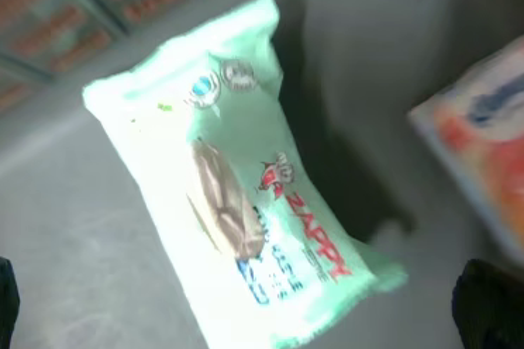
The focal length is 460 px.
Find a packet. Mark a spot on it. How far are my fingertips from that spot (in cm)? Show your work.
Where the fingertips would meet: at (228, 285), depth ≈ 9.5 cm
Packet: at (276, 275), depth ≈ 15.0 cm
Forward = object depth − fingertip depth = 15.0 − 9.5 = 5.5 cm
Right of the fingertips ≈ 1.5 cm
Down from the fingertips ≈ 1.6 cm
Straight-line distance = √(forward² + right² + down²) = √(5.5² + 1.5² + 1.6²) = 5.9 cm
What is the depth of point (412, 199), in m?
0.178
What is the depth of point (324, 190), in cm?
18.2
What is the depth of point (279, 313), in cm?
15.2
